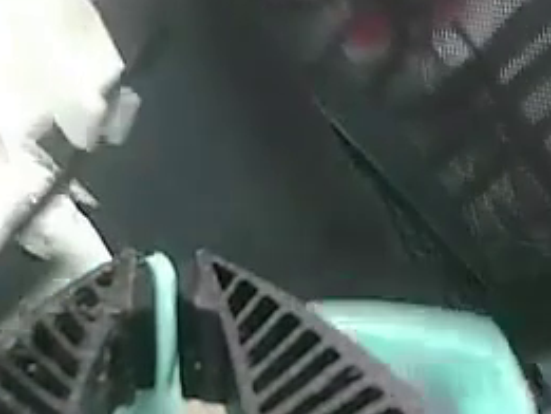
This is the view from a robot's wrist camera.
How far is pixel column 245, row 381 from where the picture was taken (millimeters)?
around 109 millimeters
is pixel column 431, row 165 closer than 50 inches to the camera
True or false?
true
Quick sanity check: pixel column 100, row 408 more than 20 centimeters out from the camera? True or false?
false
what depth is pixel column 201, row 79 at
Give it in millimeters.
around 580 millimeters
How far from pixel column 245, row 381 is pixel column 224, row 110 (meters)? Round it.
around 0.47 meters
